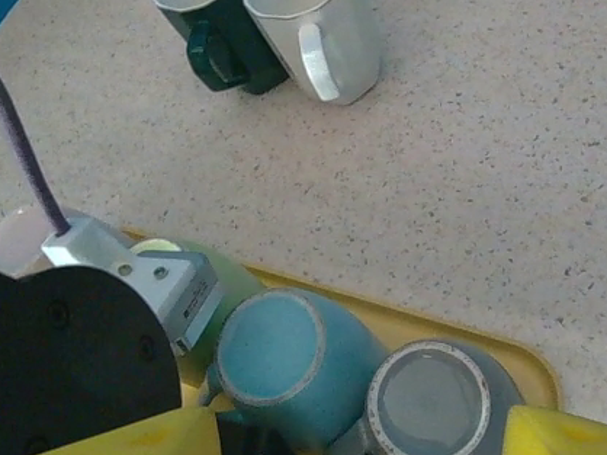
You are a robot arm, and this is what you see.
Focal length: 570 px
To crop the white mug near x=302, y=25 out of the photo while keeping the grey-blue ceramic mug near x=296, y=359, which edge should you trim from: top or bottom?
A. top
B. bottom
A

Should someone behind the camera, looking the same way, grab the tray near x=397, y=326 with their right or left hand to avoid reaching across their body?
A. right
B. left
A

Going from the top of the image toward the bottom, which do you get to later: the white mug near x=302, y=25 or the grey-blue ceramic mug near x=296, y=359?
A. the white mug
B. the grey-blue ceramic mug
B

